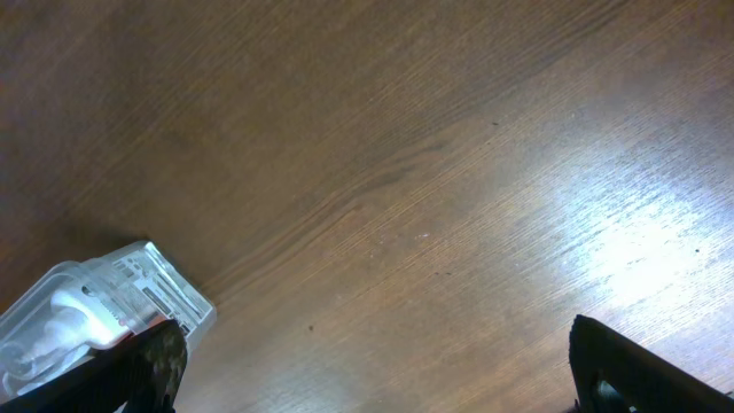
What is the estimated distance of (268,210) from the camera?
36.1 cm

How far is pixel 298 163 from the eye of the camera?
34.8 centimetres

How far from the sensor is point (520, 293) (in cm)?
36.4

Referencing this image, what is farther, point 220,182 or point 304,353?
point 304,353

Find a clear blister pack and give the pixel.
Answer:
[103, 304]

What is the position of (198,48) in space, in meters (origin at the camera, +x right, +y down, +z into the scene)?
(-0.147, -0.140, 0.330)

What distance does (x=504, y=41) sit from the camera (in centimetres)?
31.2

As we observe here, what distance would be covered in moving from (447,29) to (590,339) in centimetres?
29.4

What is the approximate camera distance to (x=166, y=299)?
0.351 m

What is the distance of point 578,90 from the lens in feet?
1.040

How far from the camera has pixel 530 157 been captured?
1.093 feet

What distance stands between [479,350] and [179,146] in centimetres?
36.1

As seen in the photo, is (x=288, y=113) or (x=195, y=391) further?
(x=195, y=391)

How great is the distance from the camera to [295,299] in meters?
0.383

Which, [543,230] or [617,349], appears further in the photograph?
[543,230]

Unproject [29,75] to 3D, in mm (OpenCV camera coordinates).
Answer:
(-315, -123, 347)

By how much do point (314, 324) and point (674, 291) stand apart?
353 millimetres

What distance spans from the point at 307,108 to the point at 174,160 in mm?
140
